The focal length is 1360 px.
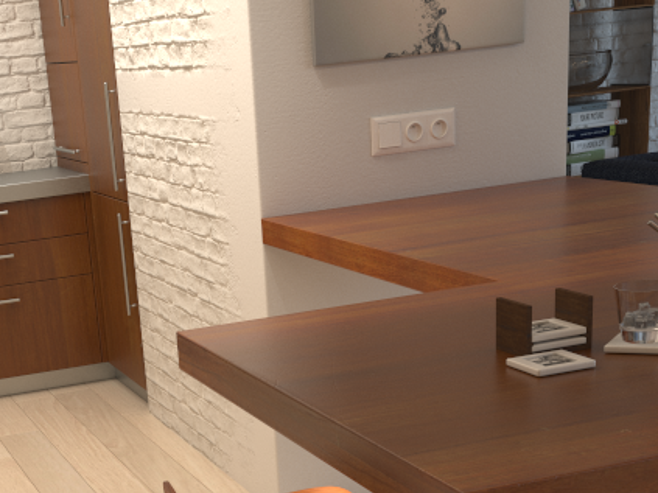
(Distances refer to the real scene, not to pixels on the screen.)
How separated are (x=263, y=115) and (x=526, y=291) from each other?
5.03 feet

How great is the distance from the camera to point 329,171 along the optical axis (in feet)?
13.7

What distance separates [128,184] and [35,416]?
41.5 inches

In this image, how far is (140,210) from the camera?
5.33 m

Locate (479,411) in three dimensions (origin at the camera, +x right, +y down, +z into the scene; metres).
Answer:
(0.21, 0.22, 1.91)

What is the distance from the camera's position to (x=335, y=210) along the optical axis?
414 centimetres

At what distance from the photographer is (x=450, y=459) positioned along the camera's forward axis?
1.70 m

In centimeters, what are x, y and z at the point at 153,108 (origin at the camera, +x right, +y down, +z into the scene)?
(-62, -47, 500)

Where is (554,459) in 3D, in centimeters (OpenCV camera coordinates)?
(27, 26, 168)

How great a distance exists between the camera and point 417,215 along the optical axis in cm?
390

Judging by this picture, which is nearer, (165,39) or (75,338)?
(165,39)

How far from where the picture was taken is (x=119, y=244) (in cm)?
571

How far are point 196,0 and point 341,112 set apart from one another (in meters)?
0.62

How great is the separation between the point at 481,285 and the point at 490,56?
164cm

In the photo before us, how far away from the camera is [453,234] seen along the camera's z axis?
11.5 feet

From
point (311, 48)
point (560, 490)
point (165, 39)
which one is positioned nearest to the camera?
point (560, 490)

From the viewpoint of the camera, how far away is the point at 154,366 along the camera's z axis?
5.43 m

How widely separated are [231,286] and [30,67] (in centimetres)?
251

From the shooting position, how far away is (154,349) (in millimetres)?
5393

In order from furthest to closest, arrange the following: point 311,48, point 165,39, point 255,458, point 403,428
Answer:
point 165,39 > point 255,458 > point 311,48 > point 403,428

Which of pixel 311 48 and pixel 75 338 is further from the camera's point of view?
pixel 75 338

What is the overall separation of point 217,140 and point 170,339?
1036 mm

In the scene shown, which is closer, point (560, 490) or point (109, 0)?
point (560, 490)
